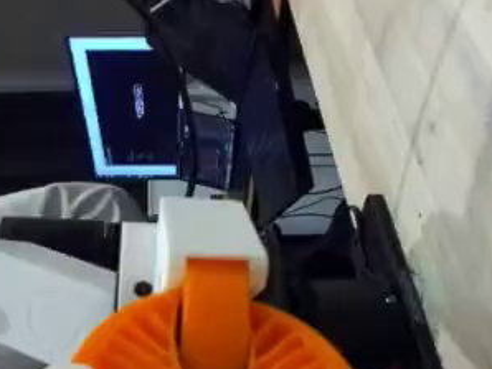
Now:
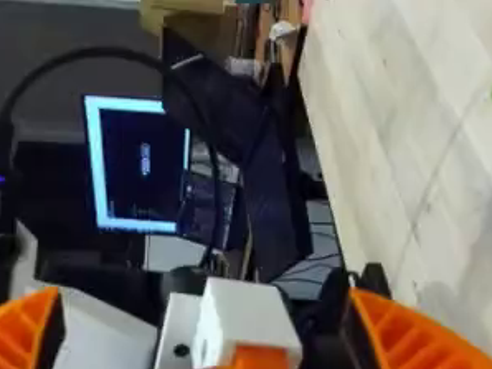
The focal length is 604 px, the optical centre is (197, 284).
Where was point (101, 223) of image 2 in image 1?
[99, 171]
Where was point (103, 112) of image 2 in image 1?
[89, 54]
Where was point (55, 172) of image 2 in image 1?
[48, 122]
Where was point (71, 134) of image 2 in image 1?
[64, 81]
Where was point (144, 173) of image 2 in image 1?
[139, 116]
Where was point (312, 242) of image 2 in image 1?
[312, 175]
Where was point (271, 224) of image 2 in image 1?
[269, 160]
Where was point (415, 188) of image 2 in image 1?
[415, 105]
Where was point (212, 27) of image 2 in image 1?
out of view
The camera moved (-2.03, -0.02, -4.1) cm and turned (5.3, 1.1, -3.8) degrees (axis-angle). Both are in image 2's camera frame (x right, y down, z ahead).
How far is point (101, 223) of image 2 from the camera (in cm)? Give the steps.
Match in image 1: (99, 171)
Lens distortion: small
With the camera's turn undone = (99, 171) rotated by (-5.3, -1.1, 3.8) degrees = (94, 221)
Shift in x = 94 - 101 = -7 px, too small to triangulate
Estimated depth ≈ 242.9 cm
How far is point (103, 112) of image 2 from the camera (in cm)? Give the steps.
Match in image 1: (89, 54)
Lens distortion: small
With the camera's turn undone = (89, 54) rotated by (-5.3, -1.1, 3.8) degrees = (94, 109)
Shift in x = 94 - 103 = -9 px, too small to triangulate
Estimated depth ≈ 200.3 cm
